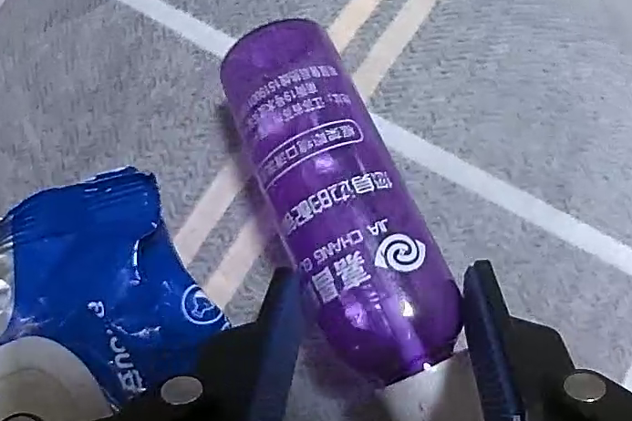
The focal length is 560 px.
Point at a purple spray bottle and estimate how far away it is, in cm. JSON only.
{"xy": [377, 277], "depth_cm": 11.2}
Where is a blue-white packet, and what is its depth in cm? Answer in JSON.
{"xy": [83, 269], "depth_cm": 10.5}
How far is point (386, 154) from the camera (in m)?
0.13
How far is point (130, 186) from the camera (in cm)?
11.6
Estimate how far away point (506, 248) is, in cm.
15.5
